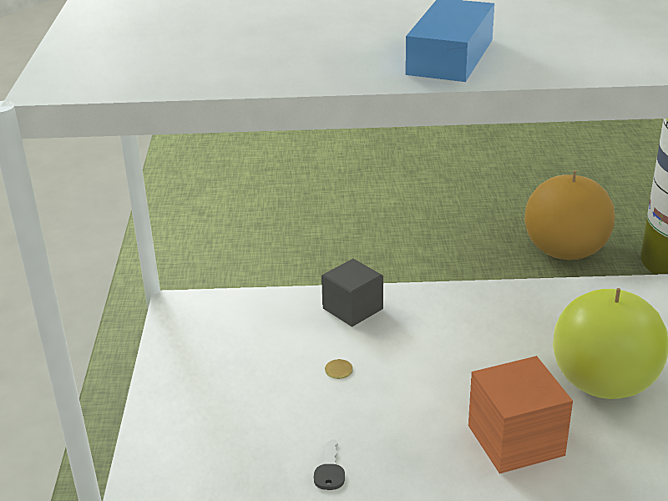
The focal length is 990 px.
- Next, the distance between the block at (x=519, y=413) and the key at (x=329, y=470). (in m)
- approximately 0.125 m
- What is the true 3D distance from the coin at (x=338, y=369) to the cube at (x=352, y=292)? (in m)
- approximately 0.061 m
- Could you check which is nearer to the camera, the cube at (x=352, y=292) or the key at (x=329, y=470)?
- the key
- The spot at pixel (x=229, y=494) or the coin at (x=338, y=369): which one is farther away from the camera?
- the coin at (x=338, y=369)
- Answer this for the image: the spot at pixel (x=33, y=437) closer to the camera than the block at (x=519, y=413)?
- no
- How far is the spot at pixel (x=518, y=488) from where the picture was taken? (in m)
- approximately 0.615 m
- Given the spot at pixel (x=630, y=214) and the spot at pixel (x=101, y=412), return the one farther from the camera.
- the spot at pixel (x=630, y=214)
